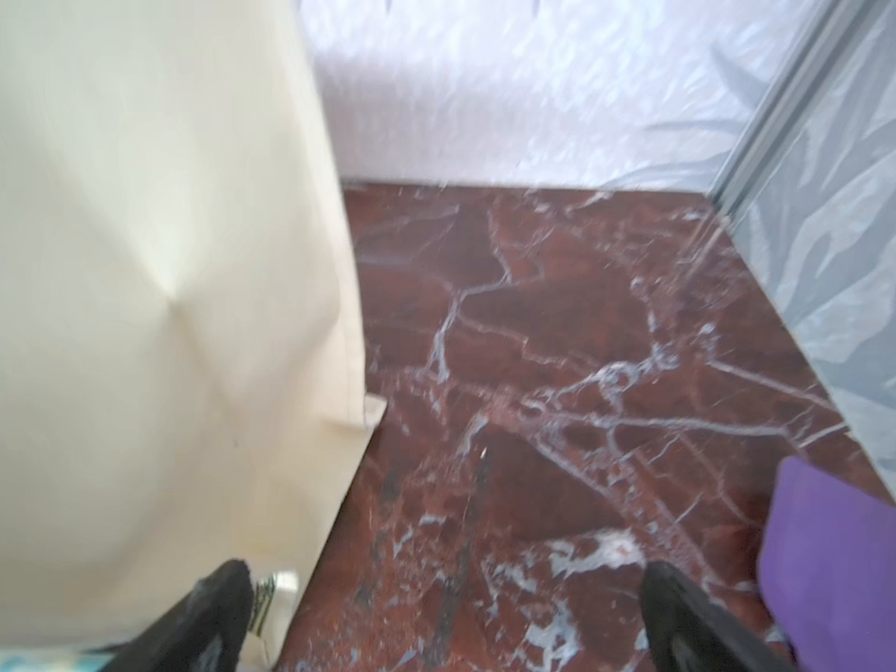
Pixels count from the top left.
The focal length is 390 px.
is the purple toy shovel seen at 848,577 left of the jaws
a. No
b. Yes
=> a.
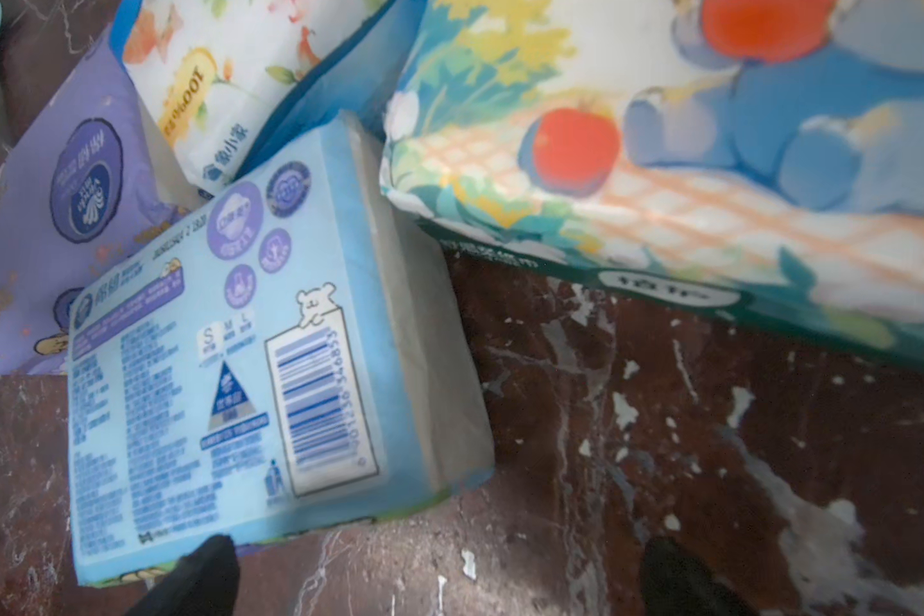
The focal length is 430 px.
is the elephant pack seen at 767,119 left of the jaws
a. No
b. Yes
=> a.
